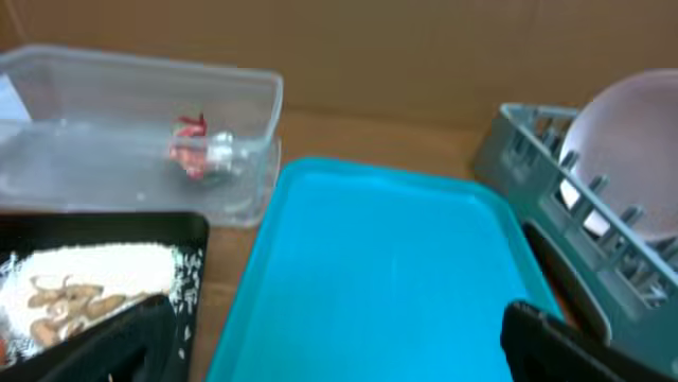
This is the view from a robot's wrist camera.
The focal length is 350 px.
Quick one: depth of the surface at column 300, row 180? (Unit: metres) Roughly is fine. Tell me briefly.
Somewhere near 0.45 m.
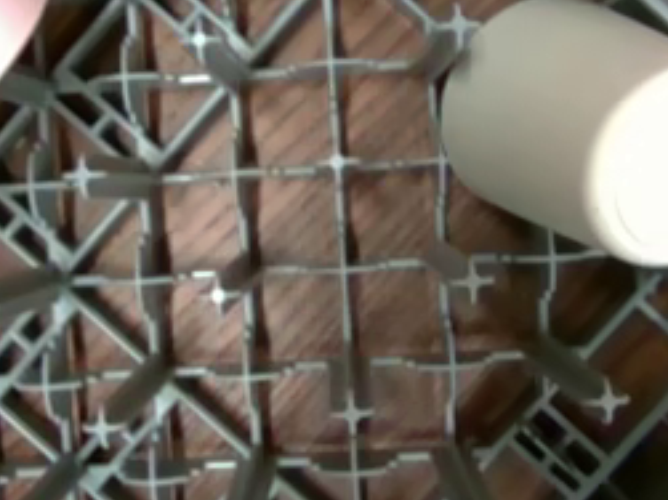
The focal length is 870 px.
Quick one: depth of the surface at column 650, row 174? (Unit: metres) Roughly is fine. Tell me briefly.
Somewhere near 0.23 m.
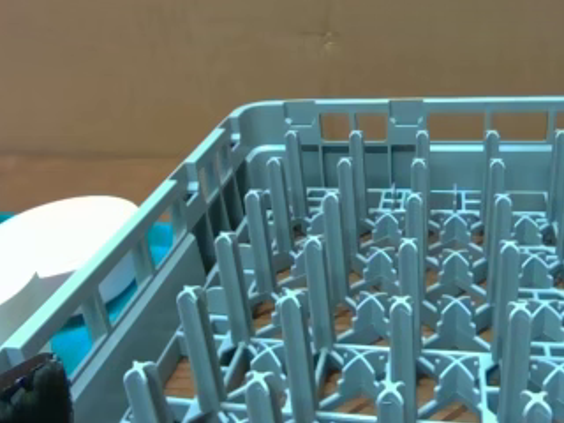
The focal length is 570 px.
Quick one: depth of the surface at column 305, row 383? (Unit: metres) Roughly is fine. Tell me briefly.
Somewhere near 0.30 m.
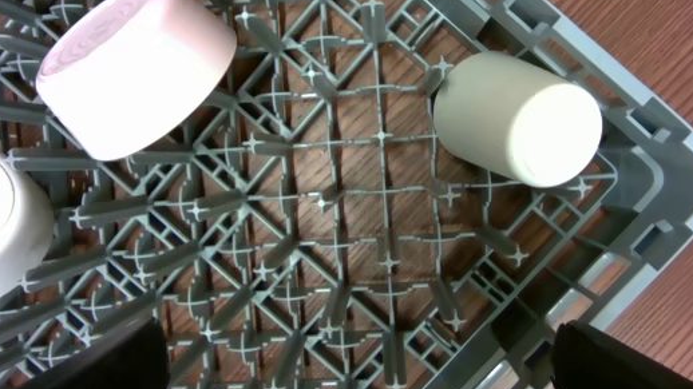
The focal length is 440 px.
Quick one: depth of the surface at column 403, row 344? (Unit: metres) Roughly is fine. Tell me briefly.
Somewhere near 0.33 m.
